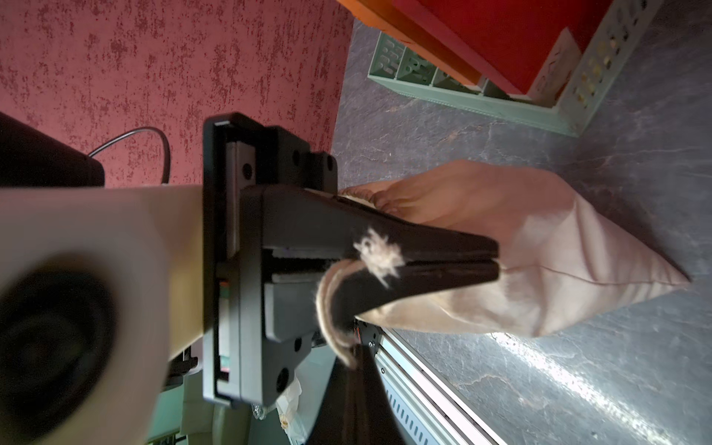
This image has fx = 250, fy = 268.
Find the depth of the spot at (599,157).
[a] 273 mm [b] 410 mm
a
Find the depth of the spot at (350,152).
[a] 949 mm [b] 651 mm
b
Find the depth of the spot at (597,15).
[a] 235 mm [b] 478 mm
a
